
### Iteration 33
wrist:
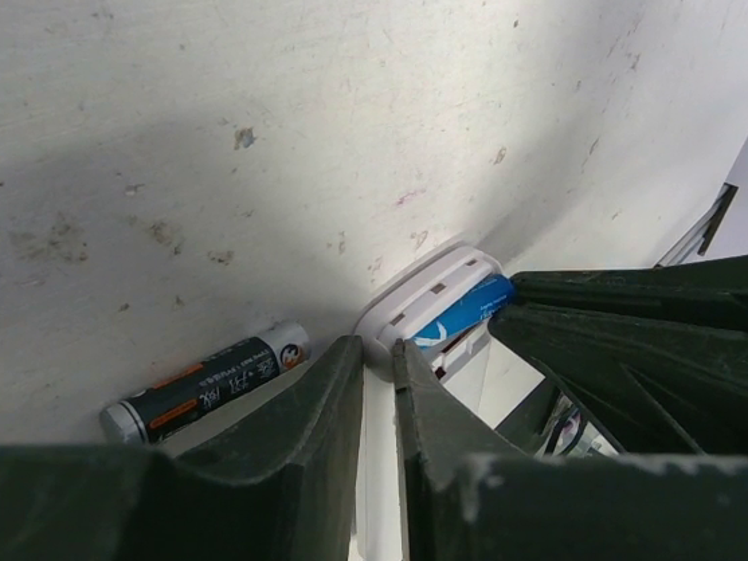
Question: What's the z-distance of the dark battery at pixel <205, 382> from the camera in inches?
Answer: around 4.3 inches


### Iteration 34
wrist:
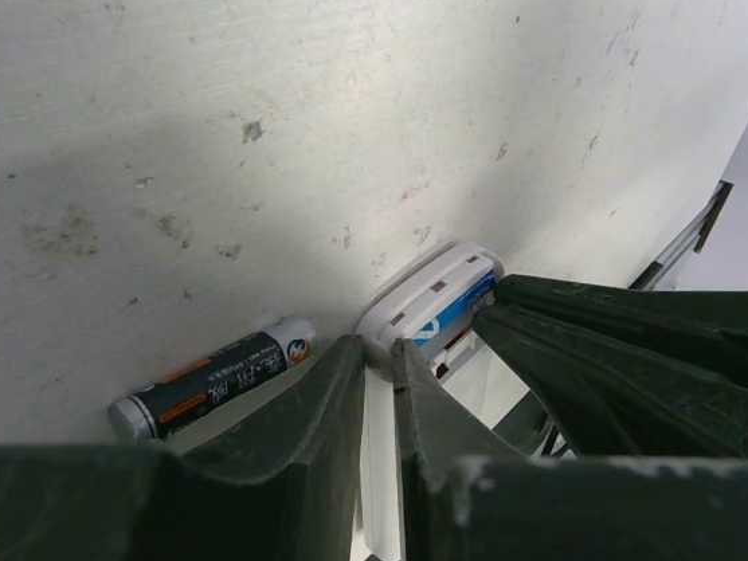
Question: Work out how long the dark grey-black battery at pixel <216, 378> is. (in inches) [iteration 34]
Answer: around 1.7 inches

